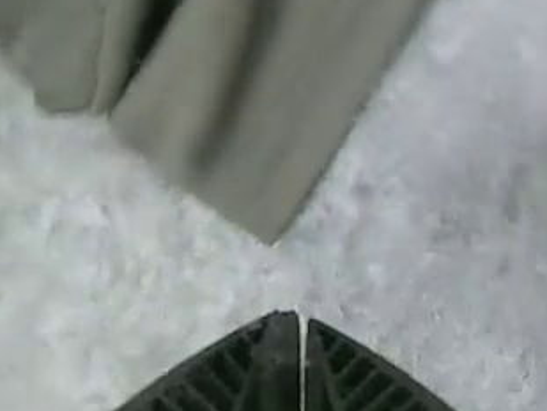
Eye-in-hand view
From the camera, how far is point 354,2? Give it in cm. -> 20.0cm.
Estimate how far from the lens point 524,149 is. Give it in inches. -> 7.8in.
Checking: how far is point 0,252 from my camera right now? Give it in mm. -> 210mm.
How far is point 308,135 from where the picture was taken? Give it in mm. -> 202mm.
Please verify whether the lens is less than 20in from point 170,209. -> Yes.
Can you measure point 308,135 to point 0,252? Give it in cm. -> 8.3cm.
